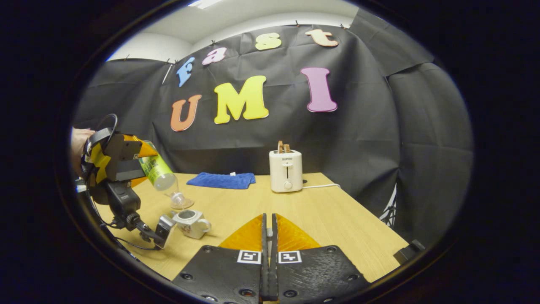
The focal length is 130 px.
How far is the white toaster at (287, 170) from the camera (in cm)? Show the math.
Real size ≈ 12.4 cm
Opposite edges: (270, 172), (302, 169)
Size in the image = √((302 − 270)² + (172 − 169)²) = 32 px
Depth = focal length × real size ÷ size in the image = 130 × 12.4 ÷ 32 = 50.4 cm
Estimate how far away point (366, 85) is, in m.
0.502
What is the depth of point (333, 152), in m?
0.662
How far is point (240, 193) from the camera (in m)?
0.523
